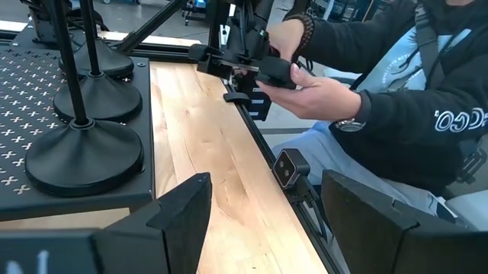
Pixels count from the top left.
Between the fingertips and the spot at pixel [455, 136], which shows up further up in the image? The spot at pixel [455, 136] is further up in the image.
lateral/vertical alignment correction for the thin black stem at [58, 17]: Roughly 4.3 inches to the left and 2.8 inches up.
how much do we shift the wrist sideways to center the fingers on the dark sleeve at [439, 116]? 10.7 inches to the right.
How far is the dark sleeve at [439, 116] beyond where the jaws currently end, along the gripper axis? Close to 9.9 inches.
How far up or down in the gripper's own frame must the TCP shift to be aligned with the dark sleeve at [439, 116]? For the arm to point straight at the dark sleeve at [439, 116], its up/down shift in gripper coordinates is 1.4 inches down.
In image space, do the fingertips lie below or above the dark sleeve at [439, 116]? The fingertips appear below the dark sleeve at [439, 116] in the 2D image.
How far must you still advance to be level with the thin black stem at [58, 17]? 1.8 inches forward.
